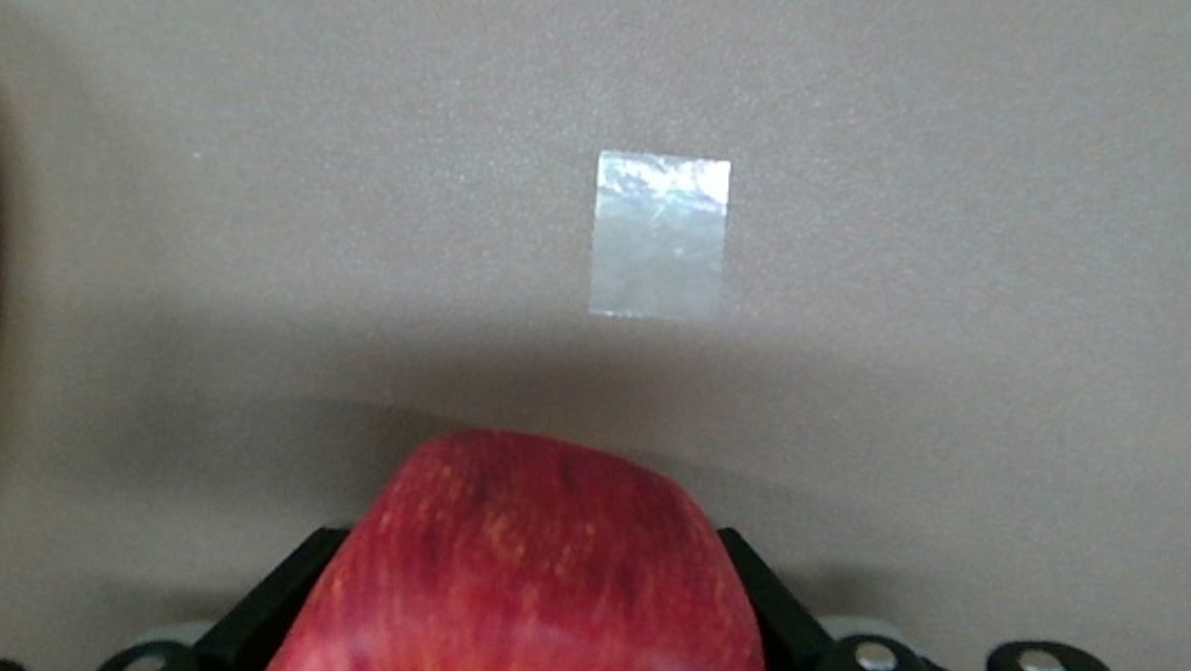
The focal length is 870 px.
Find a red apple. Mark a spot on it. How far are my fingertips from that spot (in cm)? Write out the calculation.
Where the fingertips would meet: at (531, 556), depth ≈ 16.4 cm
Red apple: at (530, 598), depth ≈ 8.7 cm
Forward = object depth − fingertip depth = 8.7 − 16.4 = -7.7 cm
Right of the fingertips ≈ 0.5 cm
Down from the fingertips ≈ -2.5 cm
Distance = √(forward² + right² + down²) = √((-7.7)² + 0.5² + (-2.5)²) = 8.1 cm
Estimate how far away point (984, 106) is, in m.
0.159
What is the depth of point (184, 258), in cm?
15.6
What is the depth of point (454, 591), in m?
0.088
